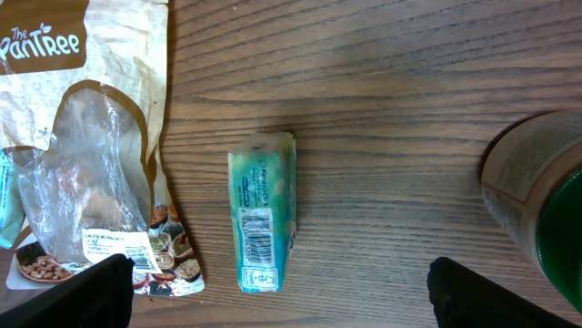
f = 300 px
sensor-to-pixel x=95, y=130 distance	18 cm.
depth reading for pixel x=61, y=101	19 cm.
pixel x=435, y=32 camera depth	15 cm.
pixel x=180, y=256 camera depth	21 cm.
